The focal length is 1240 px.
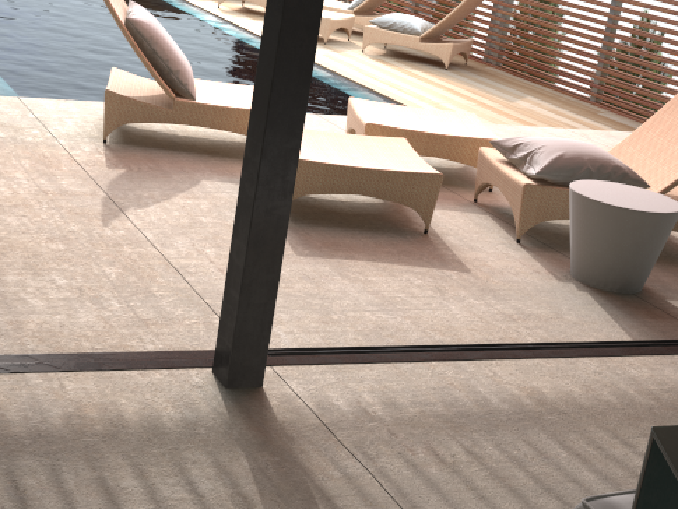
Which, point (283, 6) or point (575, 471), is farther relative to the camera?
point (575, 471)

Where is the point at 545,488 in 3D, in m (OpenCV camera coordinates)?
(0.56, 0.64, 3.53)

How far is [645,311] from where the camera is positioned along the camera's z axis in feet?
17.3

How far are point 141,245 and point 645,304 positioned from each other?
213cm

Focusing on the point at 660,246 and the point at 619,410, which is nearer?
the point at 619,410

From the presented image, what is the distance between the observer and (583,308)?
17.0 feet

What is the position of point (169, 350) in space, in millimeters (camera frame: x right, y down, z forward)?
(-552, 312, 4024)

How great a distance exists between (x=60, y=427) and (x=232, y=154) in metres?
3.53

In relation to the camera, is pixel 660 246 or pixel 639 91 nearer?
pixel 660 246

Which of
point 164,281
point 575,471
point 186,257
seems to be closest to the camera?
point 575,471

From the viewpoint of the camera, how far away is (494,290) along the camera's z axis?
5210mm

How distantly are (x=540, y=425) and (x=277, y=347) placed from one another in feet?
2.94

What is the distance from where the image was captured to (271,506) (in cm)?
316

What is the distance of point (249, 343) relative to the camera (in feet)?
12.3

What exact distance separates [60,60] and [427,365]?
22.4 ft

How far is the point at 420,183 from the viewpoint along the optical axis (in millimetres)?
5756

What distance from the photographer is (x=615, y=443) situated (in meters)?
3.90

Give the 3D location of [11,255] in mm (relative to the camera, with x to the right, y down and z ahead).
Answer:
(-1243, 5, 4617)

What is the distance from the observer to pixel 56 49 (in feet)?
35.0

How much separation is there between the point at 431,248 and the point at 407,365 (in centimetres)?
150

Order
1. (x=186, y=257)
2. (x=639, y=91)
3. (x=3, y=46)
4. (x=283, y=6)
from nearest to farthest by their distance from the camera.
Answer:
1. (x=283, y=6)
2. (x=186, y=257)
3. (x=3, y=46)
4. (x=639, y=91)

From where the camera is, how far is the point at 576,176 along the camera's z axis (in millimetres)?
5948

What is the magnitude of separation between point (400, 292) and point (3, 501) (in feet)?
7.64
